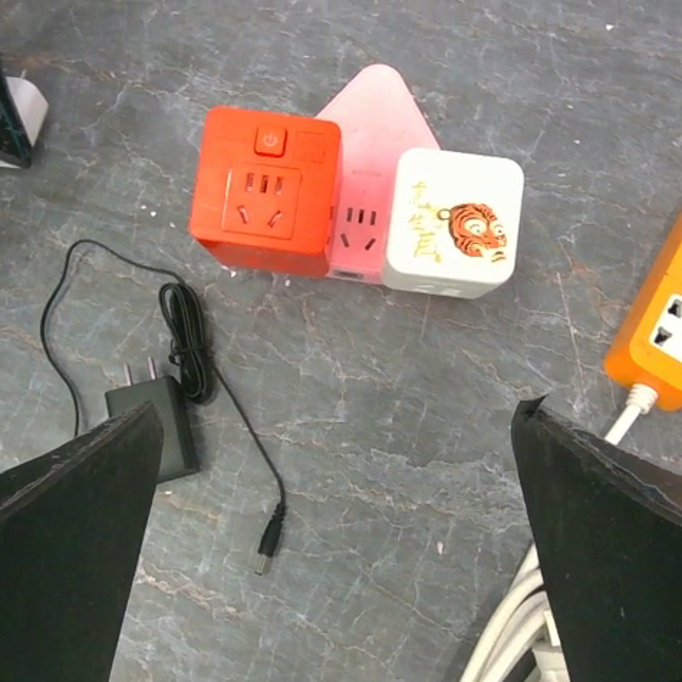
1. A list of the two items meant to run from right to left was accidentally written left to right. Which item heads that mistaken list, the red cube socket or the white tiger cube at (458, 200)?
the red cube socket
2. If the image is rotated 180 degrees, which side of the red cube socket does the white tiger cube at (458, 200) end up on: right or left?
left
